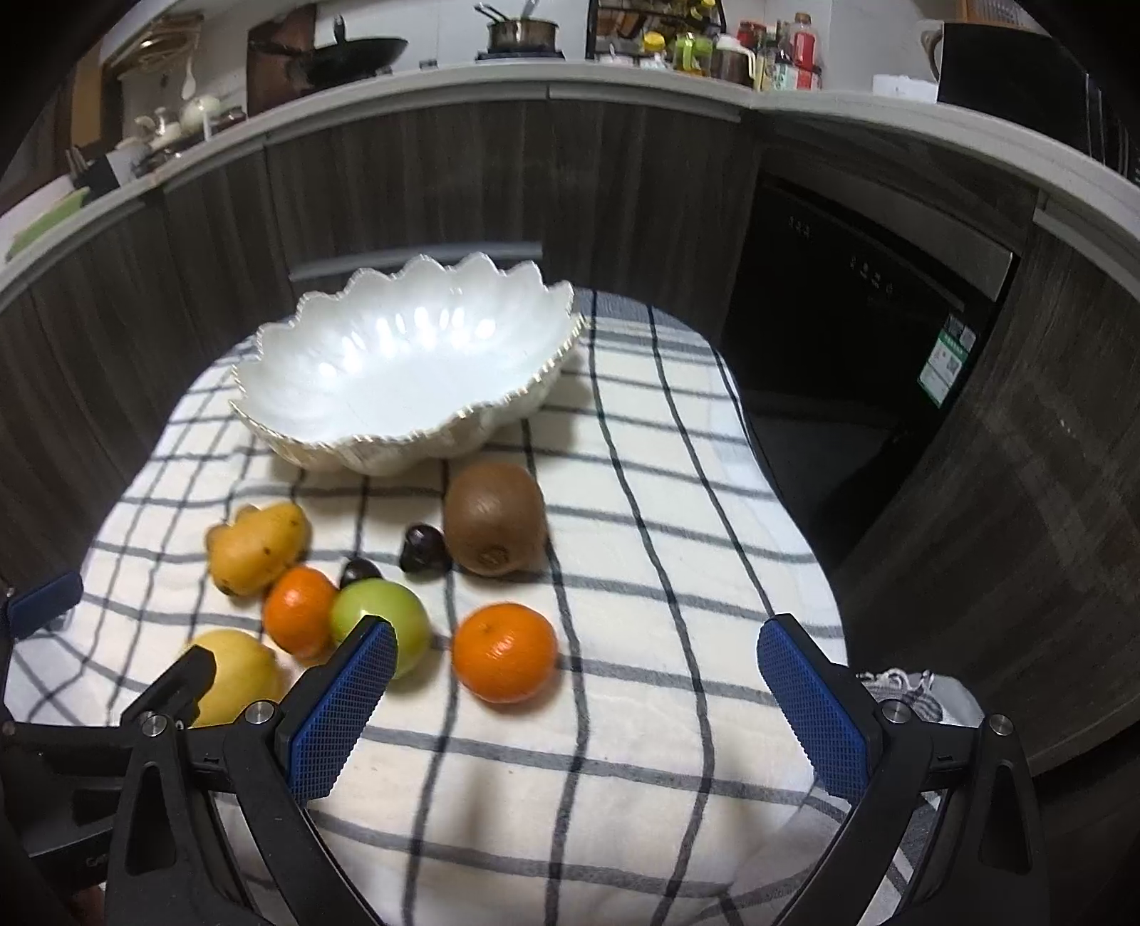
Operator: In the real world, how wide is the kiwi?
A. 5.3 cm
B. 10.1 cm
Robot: A
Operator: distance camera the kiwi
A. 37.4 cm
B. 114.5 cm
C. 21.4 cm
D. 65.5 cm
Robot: C
